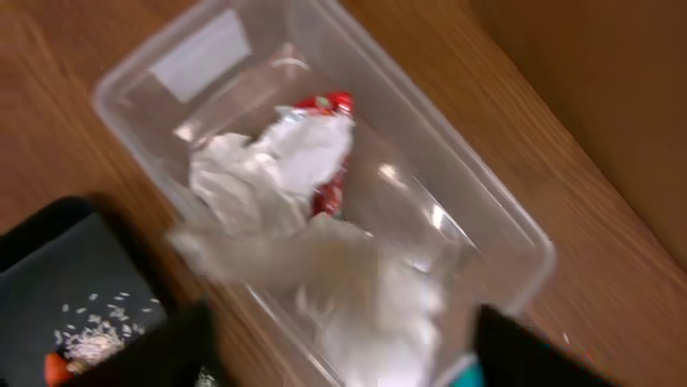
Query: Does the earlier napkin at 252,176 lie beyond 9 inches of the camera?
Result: yes
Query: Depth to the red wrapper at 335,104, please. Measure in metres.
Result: The red wrapper at 335,104 sits about 0.30 metres away.
